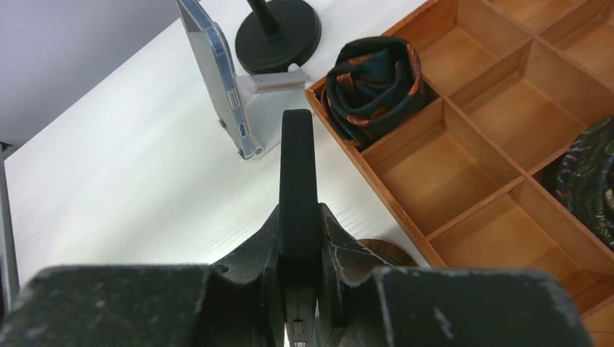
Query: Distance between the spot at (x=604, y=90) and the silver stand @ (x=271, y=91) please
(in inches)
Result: About 10.4 in
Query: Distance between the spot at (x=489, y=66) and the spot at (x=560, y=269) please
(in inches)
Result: About 6.5 in
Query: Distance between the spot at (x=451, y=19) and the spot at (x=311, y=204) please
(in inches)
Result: About 11.8 in
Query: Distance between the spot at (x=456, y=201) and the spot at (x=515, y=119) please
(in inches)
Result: About 3.5 in
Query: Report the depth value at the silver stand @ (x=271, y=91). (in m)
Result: About 0.312 m
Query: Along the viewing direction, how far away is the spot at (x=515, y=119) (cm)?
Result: About 27.1 cm
